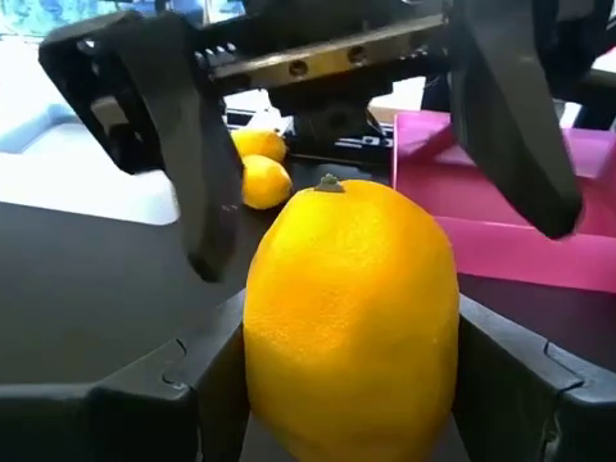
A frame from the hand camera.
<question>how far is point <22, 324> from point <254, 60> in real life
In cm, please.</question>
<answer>30.5 cm</answer>
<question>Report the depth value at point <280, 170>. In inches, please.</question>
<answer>16.4 in</answer>
